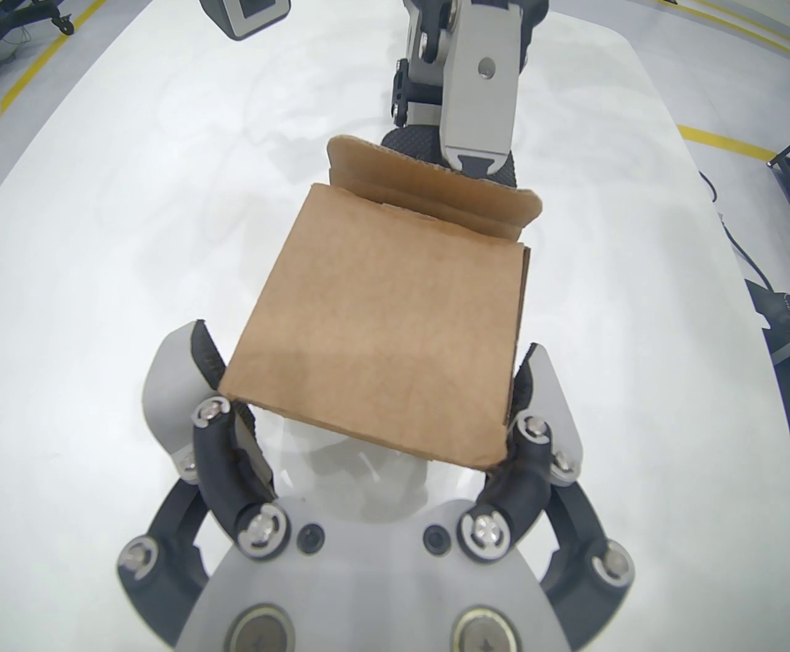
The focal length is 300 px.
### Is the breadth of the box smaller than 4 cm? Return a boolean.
False

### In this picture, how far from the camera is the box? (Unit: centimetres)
Approximately 9.2 cm

